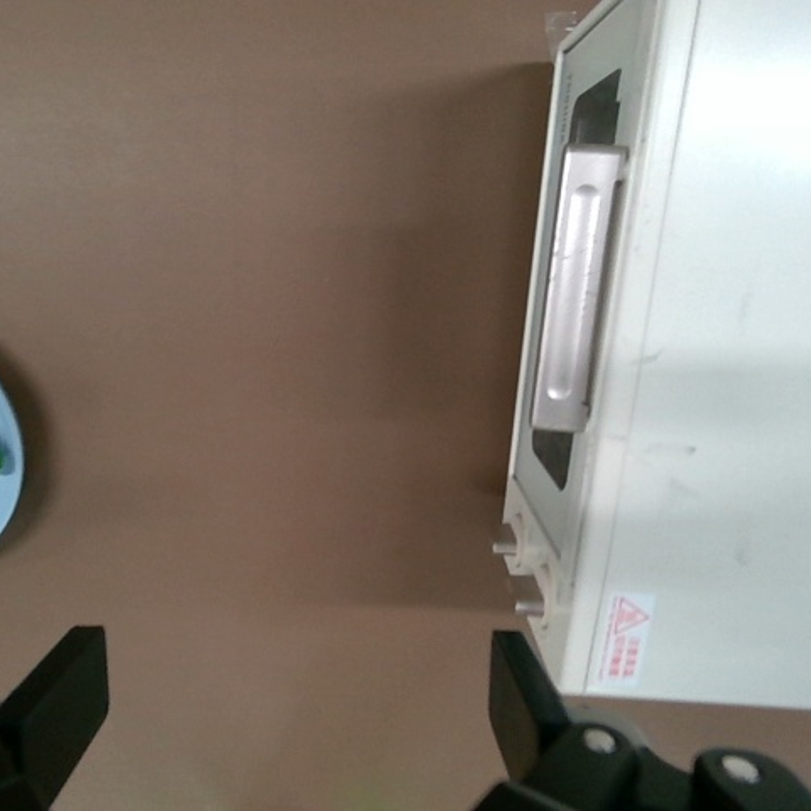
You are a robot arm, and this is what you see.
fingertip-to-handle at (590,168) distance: 0.24 meters
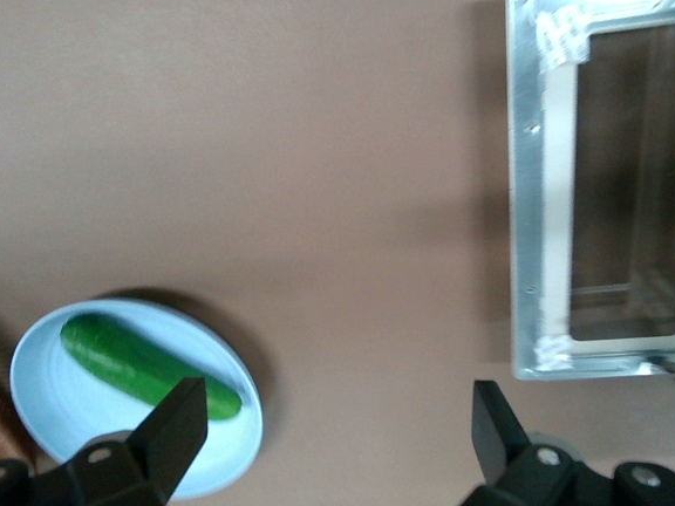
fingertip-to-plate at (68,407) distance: 0.41 meters
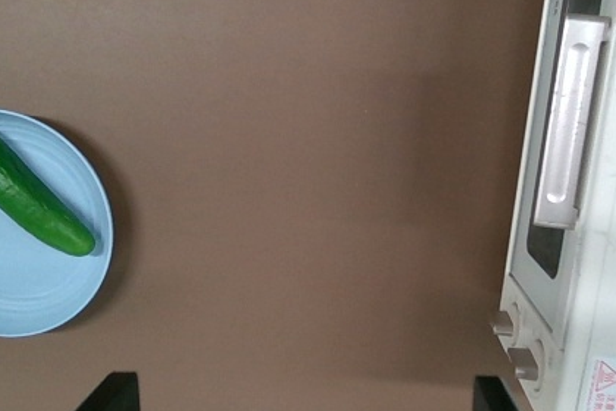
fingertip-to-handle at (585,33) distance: 0.28 meters
